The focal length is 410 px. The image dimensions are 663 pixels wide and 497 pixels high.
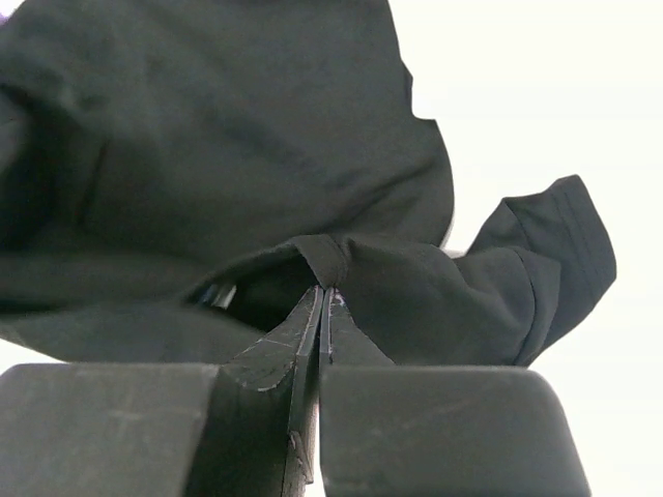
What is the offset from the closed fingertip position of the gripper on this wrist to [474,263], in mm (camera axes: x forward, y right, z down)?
(85, 83, -9)

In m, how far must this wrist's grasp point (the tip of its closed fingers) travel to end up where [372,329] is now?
0.09

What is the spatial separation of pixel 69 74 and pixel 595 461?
44.5 cm

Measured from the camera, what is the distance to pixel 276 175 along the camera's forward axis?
11.17 inches

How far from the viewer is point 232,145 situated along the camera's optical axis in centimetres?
28.9

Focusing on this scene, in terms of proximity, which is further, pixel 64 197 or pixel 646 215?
pixel 64 197

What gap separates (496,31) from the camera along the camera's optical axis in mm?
258

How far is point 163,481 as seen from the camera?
28 mm

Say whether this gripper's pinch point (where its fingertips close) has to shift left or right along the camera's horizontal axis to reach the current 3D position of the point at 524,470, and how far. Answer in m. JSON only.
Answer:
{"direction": "right", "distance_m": 0.019}

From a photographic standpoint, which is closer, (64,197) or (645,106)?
(645,106)

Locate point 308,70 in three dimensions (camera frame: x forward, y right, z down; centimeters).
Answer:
(27.9, -2.2, -12.0)

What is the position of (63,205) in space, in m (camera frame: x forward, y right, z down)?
(0.312, -0.215, -0.031)

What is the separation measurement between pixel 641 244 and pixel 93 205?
0.38 metres

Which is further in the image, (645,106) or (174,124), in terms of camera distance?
(174,124)

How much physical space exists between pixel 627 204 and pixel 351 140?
17.4cm

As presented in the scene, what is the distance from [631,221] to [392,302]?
0.16 m

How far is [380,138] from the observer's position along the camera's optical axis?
0.27 m

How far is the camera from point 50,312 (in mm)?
306

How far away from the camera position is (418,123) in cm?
26.6

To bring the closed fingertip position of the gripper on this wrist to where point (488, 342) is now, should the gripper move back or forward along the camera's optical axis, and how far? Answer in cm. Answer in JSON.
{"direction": "forward", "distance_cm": 8.7}

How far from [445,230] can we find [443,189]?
26 millimetres

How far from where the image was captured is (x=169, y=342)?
28.4cm

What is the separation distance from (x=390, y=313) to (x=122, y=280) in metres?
0.20

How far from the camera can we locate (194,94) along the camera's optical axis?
11.48 inches

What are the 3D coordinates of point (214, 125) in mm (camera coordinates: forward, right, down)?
(290, -90, -86)
